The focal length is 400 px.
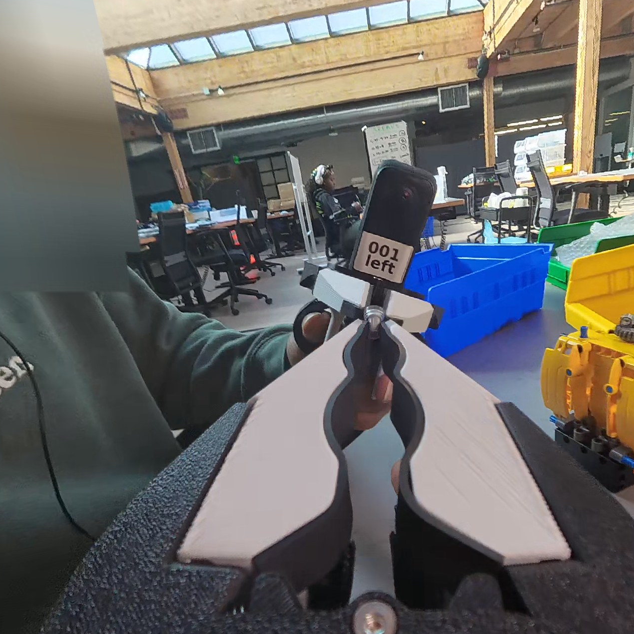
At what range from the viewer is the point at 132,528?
6.9 cm

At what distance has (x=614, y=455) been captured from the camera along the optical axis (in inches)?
9.06

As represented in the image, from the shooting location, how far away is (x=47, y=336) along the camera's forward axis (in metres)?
0.303

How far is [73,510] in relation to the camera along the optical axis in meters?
0.247

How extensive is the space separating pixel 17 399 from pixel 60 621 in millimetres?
241

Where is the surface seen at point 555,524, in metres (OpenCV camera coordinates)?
(0.041, 0.035, 0.059)

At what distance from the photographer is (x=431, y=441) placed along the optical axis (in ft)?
0.260

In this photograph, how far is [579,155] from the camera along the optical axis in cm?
475.8

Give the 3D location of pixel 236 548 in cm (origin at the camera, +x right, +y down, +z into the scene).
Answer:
(-1.2, 3.8, 6.3)

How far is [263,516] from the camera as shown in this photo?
0.068 meters

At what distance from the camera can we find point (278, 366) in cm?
33.5

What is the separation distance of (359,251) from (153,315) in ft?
0.755

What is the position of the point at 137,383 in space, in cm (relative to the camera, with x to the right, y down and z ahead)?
(-14.3, 5.9, 35.7)

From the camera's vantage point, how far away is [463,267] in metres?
0.745
